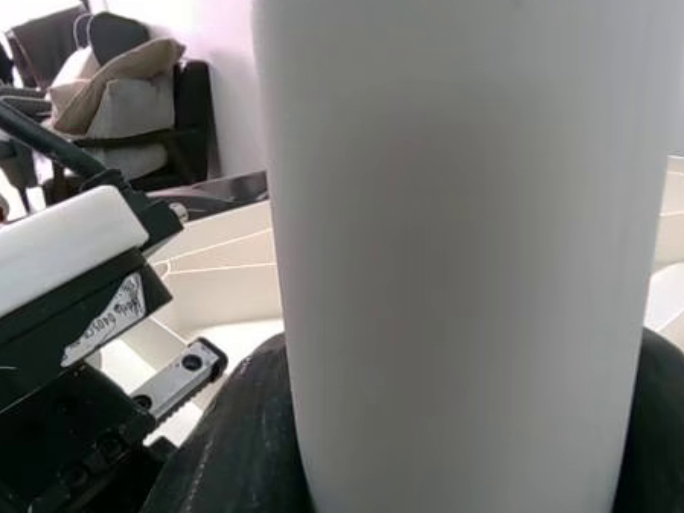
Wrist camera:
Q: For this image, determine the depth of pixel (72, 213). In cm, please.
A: 12.1 centimetres
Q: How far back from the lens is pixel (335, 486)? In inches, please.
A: 2.3 inches
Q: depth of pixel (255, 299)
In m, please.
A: 0.350 metres
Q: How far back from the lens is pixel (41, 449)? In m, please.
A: 0.141 metres
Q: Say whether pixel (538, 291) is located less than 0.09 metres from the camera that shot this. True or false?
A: true
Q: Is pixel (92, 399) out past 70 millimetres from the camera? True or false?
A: true
